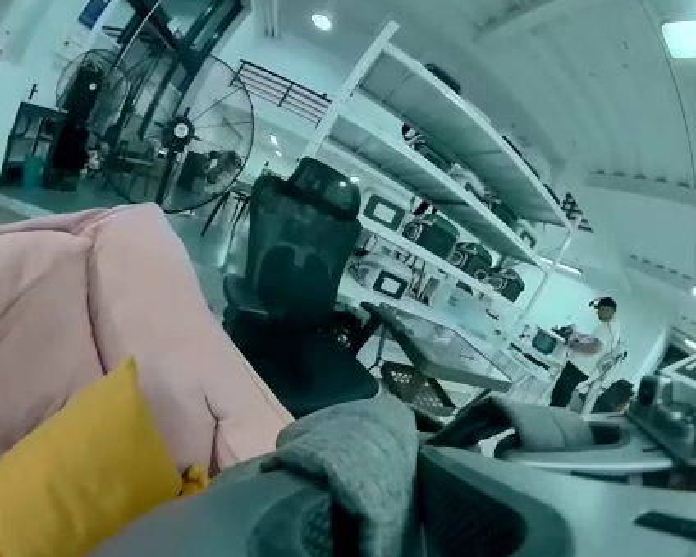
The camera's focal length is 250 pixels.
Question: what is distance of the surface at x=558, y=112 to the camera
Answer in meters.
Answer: 1.65 m.

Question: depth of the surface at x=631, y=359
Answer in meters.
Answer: 2.46 m, roughly.

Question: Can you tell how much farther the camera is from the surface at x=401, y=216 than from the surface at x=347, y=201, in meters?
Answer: It's 0.41 m farther away.

